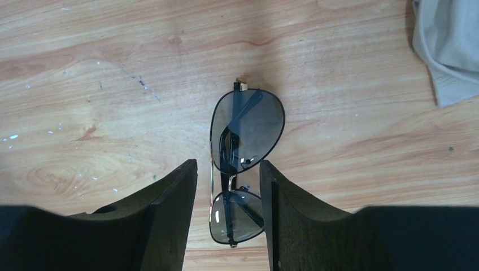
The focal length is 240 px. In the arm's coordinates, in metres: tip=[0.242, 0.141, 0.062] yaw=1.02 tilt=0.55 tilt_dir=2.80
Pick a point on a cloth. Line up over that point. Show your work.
Cloth: at (446, 29)
Where the gripper would land: (232, 153)
Gap right in the picture ≈ 0.123 m
Gap up in the picture ≈ 0.079 m
Picture right, in the arm's axes = (cos(yaw), sin(yaw)) = (cos(1.02), sin(1.02)) = (0.523, 0.852)
Picture up, in the arm's axes = (-sin(yaw), cos(yaw)) = (-0.852, 0.523)
Move = gap right × picture right + gap up × picture up = 0.123 × (0.523, 0.852) + 0.079 × (-0.852, 0.523) = (-0.003, 0.146) m
New position = tip + move = (0.242, 0.141) + (-0.003, 0.146) = (0.239, 0.287) m
Distance to move = √((-0.003)² + 0.146²) = 0.146 m
Already lined up (within 0.02 m)? 0.146 ≥ 0.02, so no
